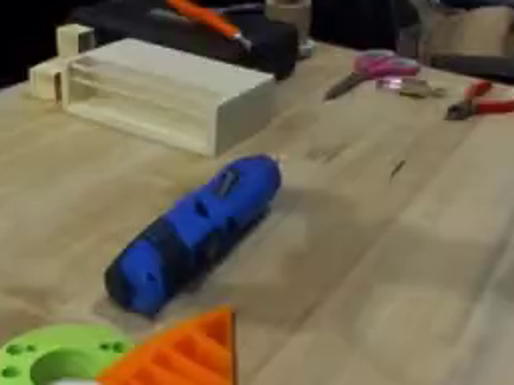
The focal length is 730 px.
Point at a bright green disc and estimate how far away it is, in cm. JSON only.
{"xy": [53, 353], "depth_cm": 40.2}
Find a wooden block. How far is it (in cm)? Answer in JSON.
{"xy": [187, 101], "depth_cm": 67.1}
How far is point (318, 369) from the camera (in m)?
0.437
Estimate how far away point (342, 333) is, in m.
0.467
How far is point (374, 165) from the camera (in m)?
0.690
